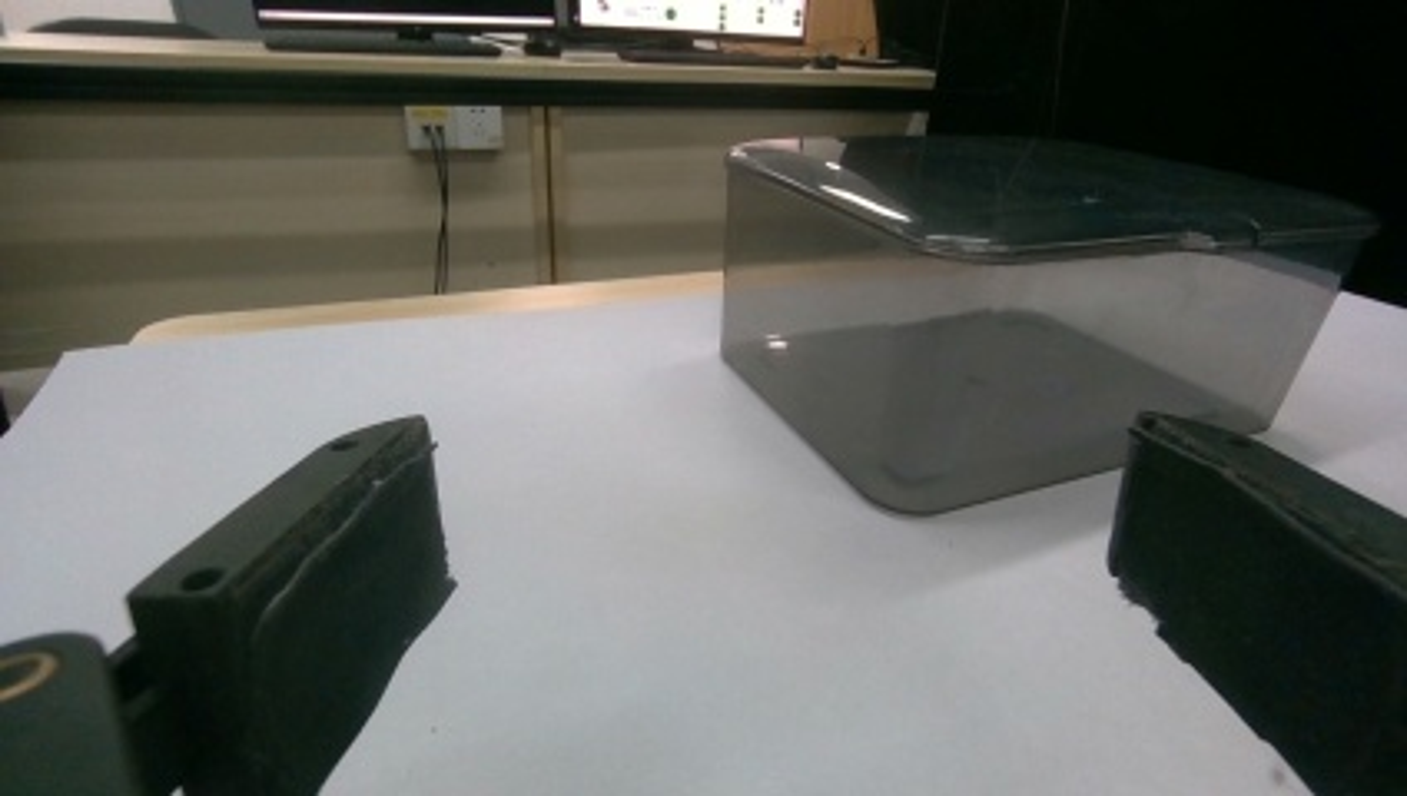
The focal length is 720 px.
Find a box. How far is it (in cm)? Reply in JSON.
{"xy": [1027, 300], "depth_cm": 21.8}
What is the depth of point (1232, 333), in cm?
27.7
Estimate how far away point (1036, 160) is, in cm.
32.7
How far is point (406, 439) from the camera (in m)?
0.083
